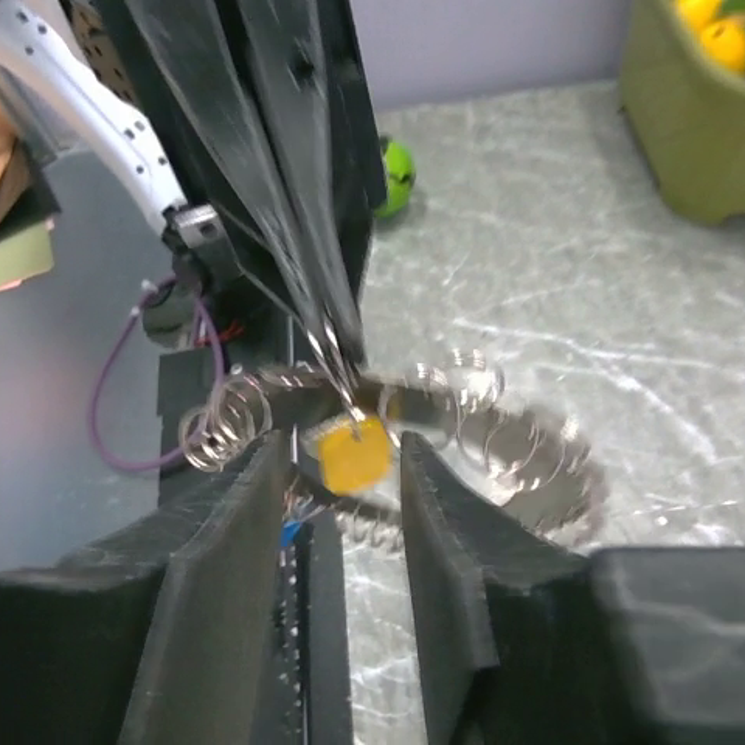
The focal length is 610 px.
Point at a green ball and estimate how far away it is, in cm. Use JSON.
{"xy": [399, 166], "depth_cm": 59.4}
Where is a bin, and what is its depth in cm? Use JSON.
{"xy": [733, 146], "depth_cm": 51.0}
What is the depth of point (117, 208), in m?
0.693
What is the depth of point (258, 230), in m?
0.189
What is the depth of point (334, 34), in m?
0.194
